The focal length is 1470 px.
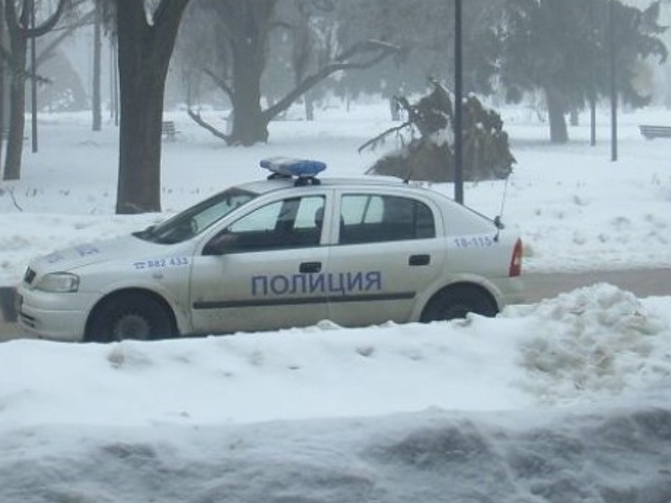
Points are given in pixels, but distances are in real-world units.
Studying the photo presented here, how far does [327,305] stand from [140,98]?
1097 centimetres

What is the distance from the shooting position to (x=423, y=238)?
39.4 ft

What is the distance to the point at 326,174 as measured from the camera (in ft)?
115

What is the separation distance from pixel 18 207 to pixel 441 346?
1839 centimetres

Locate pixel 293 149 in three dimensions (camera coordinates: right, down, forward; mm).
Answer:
(-1407, -3455, 49708)

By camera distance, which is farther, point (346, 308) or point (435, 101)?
point (435, 101)

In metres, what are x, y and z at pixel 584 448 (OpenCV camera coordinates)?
(1.07, 0.84, 6.33)

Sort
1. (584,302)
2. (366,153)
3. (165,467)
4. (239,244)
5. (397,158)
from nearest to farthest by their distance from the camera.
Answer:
(165,467)
(584,302)
(239,244)
(397,158)
(366,153)

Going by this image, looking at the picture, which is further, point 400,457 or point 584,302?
point 584,302

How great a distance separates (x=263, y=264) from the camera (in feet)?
37.9

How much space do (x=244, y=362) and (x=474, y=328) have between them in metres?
1.54

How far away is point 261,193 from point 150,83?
34.7 ft

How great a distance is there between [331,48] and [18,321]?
49.5 meters

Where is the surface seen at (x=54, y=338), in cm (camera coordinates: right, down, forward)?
(-219, 68, 1141)

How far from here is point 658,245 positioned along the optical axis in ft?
65.8

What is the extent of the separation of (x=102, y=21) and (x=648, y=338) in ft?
80.4

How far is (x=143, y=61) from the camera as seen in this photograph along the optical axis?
2194cm

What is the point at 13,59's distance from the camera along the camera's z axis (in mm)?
30848

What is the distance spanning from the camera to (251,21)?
1985 inches

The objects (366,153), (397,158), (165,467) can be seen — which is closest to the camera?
(165,467)

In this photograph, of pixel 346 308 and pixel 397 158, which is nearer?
pixel 346 308

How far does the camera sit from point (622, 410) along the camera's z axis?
6.59m

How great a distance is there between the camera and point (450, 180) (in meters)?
31.7
